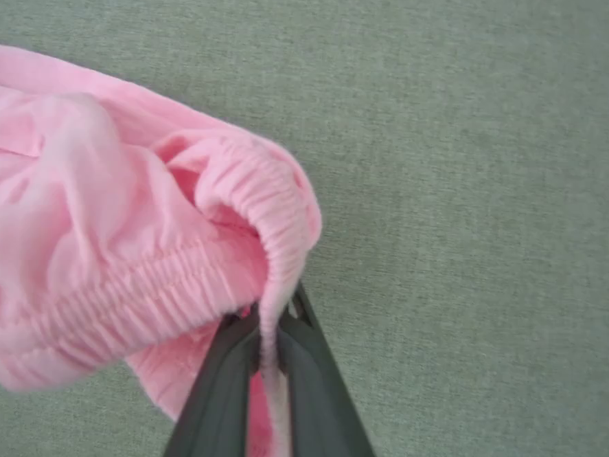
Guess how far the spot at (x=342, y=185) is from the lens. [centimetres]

Roughly 19.4cm.

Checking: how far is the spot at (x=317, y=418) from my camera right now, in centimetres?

Roughly 6.2cm from the viewpoint.

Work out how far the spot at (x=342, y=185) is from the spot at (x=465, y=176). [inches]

2.8in or so.

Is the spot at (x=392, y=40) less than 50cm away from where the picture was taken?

yes

